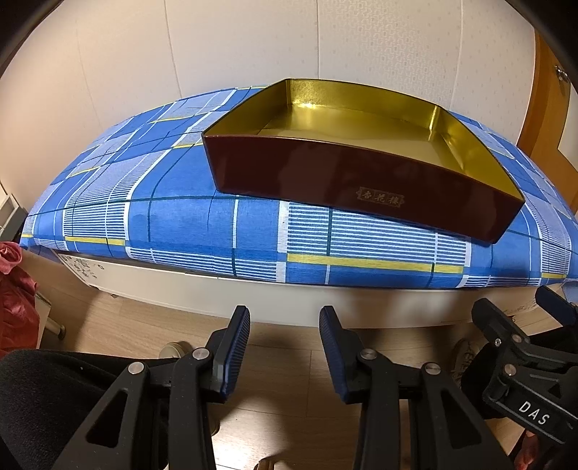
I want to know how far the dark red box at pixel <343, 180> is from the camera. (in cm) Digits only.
14.1

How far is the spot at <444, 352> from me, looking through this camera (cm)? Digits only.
44.3

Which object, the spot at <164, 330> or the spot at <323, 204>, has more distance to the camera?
spot at <164, 330>

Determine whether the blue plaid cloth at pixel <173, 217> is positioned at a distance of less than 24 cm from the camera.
yes

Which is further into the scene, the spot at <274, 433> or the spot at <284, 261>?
spot at <274, 433>

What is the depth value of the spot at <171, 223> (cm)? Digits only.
18.4

